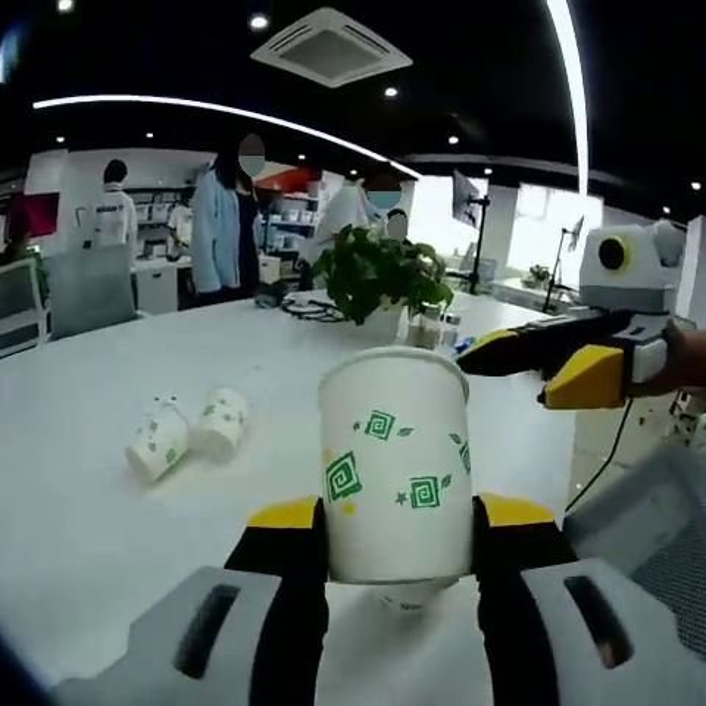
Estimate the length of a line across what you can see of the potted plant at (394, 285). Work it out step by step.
True span ≈ 38.7 cm
Edges: (316, 263), (451, 301)
Span in the image = √((451 − 316)² + (301 − 263)²) = 140 px
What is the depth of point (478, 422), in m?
0.525
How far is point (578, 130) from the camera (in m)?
2.115
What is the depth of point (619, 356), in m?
0.125
